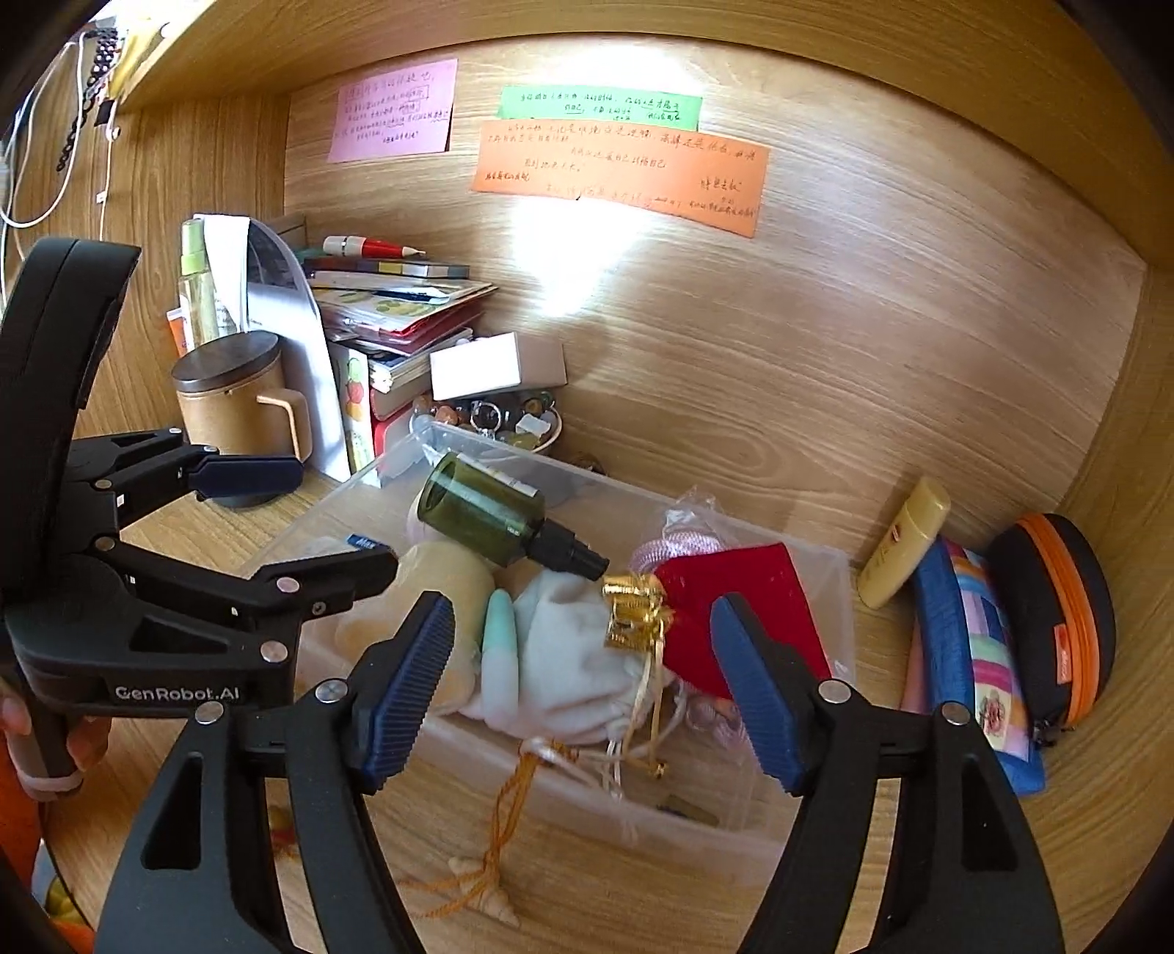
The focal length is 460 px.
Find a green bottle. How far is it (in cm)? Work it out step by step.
Location: (475, 505)
Opposite edges: (494, 563), (536, 489)
Size in pixels = sqrt((536 - 494)^2 + (563 - 489)^2) = 85 px
Physical size ≈ 4.1 cm
Distance from the camera = focal length * physical size / size in pixels = 460 * 4.1 / 85 = 22.2 cm
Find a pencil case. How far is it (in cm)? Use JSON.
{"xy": [952, 637], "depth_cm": 18.9}
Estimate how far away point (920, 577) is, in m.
0.245
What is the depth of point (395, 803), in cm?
15.4
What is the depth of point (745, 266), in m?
0.252
